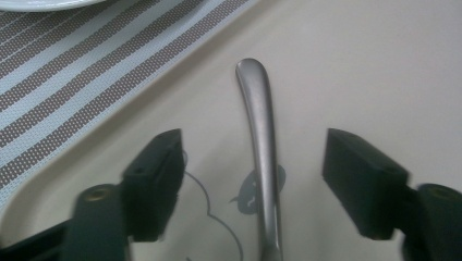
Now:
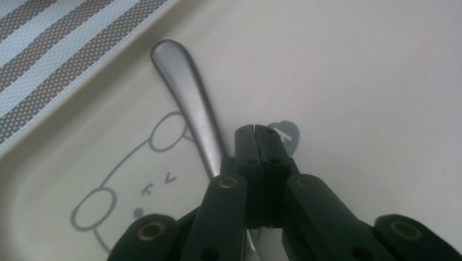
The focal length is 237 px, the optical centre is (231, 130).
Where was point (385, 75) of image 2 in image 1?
[370, 127]
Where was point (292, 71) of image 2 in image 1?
[284, 118]
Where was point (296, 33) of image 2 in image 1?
[291, 84]
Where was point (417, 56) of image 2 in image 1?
[403, 110]
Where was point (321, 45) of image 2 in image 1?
[313, 96]
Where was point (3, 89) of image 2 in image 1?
[43, 119]
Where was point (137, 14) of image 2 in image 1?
[156, 62]
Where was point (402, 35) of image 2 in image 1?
[389, 90]
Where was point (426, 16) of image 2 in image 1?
[413, 75]
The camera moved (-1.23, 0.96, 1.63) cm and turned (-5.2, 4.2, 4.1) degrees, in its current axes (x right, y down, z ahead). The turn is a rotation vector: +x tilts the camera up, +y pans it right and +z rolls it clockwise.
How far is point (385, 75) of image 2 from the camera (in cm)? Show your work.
Same point in image 1: (370, 127)
Lens distortion: small
Corrected for the turn = (370, 127) rotated by (5.2, -4.2, -4.1) degrees = (347, 97)
Disparity in x = 347 - 385 = -38 px
Pixels from centre = 347 - 231 = 116 px
Depth = (focal length * move right - pixels from centre * move ahead) / disparity = (237 * (-1.23) - 116 * 1.63) / (-38) = (-291.51 - 189.08) / (-38) = -480.59 / (-38) = 12.6 cm
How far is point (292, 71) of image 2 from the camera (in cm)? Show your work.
Same point in image 1: (284, 118)
Lens distortion: small
Corrected for the turn = (284, 118) rotated by (5.2, -4.2, -4.1) degrees = (265, 93)
Disparity in x = 265 - 292 = -27 px
Pixels from centre = 265 - 231 = 34 px
Depth = (focal length * move right - pixels from centre * move ahead) / disparity = (237 * (-1.23) - 34 * 1.63) / (-27) = (-291.51 - 55.42) / (-27) = -346.93 / (-27) = 12.8 cm
